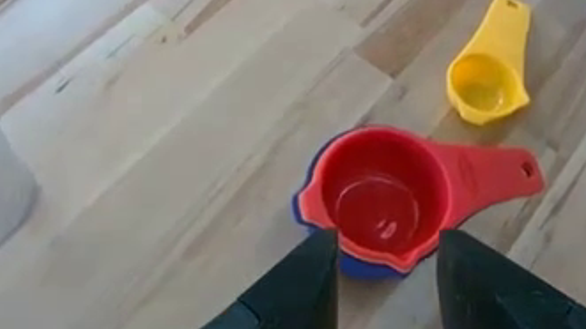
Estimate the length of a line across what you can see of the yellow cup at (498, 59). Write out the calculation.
True size ≈ 4.9 cm
Edges: (456, 59), (523, 60)
Size in the image = √((523 - 456)² + (60 - 59)²) = 67 px
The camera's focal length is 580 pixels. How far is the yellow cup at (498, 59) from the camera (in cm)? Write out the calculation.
Distance from the camera = focal length × true size / size in the image = 580 × 4.9 / 67 = 42.4 cm
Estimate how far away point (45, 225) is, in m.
0.346
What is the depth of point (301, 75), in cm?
41.0
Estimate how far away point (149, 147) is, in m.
0.374
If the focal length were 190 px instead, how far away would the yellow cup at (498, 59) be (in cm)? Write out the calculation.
Distance from the camera = focal length × true size / size in the image = 190 × 4.9 / 67 = 13.9 cm
